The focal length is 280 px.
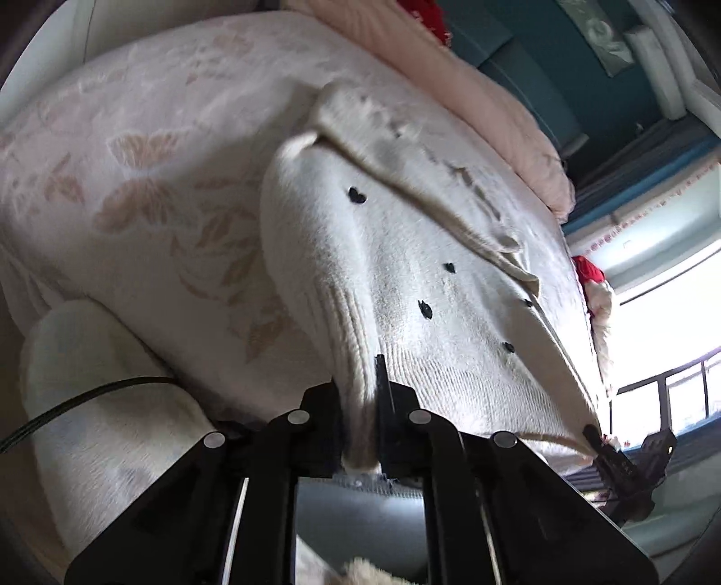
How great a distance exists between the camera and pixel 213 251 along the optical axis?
0.632 ft

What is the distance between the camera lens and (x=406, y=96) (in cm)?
62.3

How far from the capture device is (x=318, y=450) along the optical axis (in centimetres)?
6.8

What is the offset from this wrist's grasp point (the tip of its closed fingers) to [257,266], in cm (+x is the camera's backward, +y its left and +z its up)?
(-8.1, 8.1, 5.6)

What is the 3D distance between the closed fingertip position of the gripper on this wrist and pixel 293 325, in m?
0.098

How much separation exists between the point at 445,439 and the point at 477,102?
118.9 cm

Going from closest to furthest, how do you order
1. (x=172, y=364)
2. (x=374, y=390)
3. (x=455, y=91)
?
(x=374, y=390)
(x=172, y=364)
(x=455, y=91)

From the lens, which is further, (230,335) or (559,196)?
(559,196)

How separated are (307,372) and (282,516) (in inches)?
6.64

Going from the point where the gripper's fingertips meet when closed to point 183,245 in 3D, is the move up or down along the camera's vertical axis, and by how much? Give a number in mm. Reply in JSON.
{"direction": "up", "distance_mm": 72}

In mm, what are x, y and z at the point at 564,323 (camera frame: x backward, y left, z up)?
(-689, -641, -94)

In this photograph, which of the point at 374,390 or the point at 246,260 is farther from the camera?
the point at 246,260

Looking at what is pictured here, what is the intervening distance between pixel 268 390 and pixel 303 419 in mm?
133

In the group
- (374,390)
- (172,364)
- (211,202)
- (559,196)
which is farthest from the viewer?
(559,196)

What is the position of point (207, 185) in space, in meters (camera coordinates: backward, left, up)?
(-0.205, 0.133, 0.096)

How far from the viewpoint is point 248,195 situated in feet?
0.746

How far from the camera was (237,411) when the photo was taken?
0.611 feet

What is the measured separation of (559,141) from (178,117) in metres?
2.348

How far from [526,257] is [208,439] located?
29.97 inches

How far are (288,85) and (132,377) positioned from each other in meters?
0.433

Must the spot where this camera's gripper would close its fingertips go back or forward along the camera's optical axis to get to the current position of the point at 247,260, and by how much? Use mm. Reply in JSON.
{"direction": "forward", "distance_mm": 77}

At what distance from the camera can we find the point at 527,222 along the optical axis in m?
0.804

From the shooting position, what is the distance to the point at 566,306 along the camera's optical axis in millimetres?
784

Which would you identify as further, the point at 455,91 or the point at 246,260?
the point at 455,91

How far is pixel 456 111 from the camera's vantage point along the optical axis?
2.828ft

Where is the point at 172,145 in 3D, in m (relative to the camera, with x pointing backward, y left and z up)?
(-0.192, 0.178, 0.142)

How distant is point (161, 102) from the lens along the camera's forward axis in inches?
7.61
